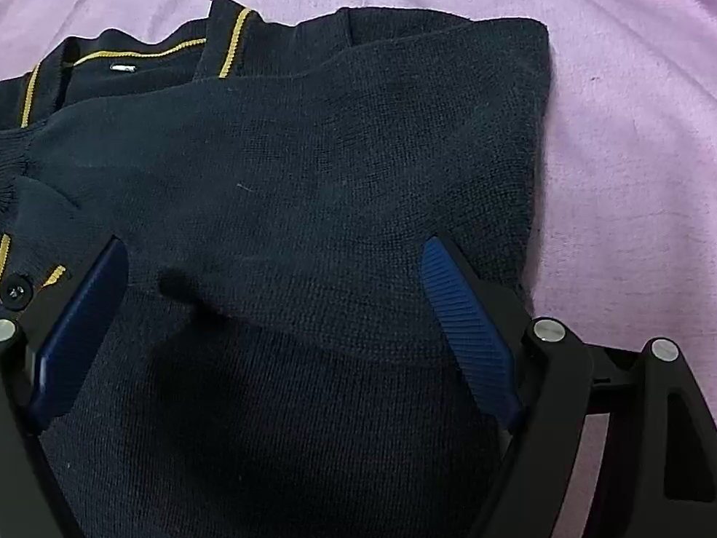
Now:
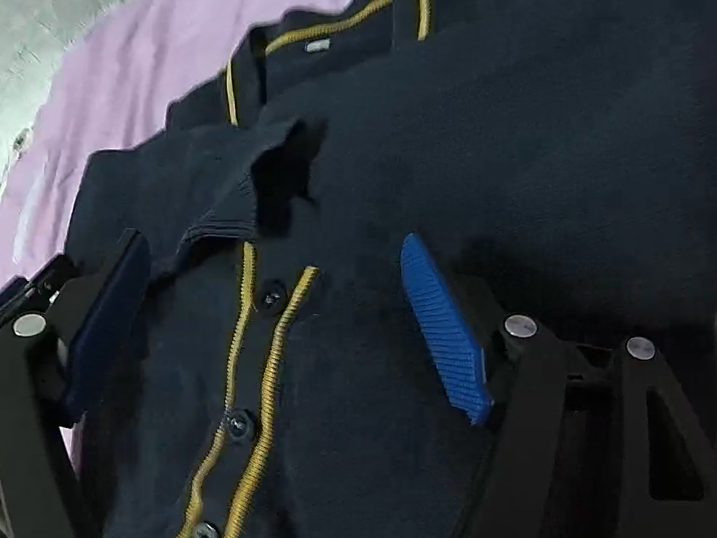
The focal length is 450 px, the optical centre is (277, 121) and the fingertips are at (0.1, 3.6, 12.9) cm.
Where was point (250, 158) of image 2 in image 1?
[25, 156]
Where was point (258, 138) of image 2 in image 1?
[38, 140]
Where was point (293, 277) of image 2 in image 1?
[44, 272]
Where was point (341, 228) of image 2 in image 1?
[100, 232]
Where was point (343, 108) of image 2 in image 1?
[129, 126]
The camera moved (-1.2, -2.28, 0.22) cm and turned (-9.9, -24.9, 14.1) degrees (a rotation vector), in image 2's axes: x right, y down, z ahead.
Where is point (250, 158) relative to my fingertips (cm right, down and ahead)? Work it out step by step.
In image 1: (25, 156)
Lens distortion: too large to triangulate
Depth ≈ 22.3 cm
Right of the camera = (x − centre x) × depth / focal length = (250 − 277) × 22.3 / 450 = -1.3 cm
Down from the camera = (y − centre y) × depth / focal length = (158 − 121) × 22.3 / 450 = 1.8 cm
Offset = (right, down, depth) − fingertips = (-1.3, 1.8, 22.3) − (0.1, 3.6, 12.9) = (-1.4, -1.8, 9.4) cm
If I closed now, would that point be between the fingertips? no
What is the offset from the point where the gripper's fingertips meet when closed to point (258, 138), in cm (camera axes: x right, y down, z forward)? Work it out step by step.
In image 1: (38, 140)
Lens distortion: too large to triangulate
Depth ≈ 23.3 cm
Right of the camera = (x − centre x) × depth / focal length = (258 − 277) × 23.3 / 450 = -1.0 cm
Down from the camera = (y − centre y) × depth / focal length = (138 − 121) × 23.3 / 450 = 0.9 cm
Offset = (right, down, depth) − fingertips = (-1.0, 0.9, 23.3) − (0.1, 3.6, 12.9) = (-1.1, -2.7, 10.4) cm
If I closed now, would that point be between the fingertips? no
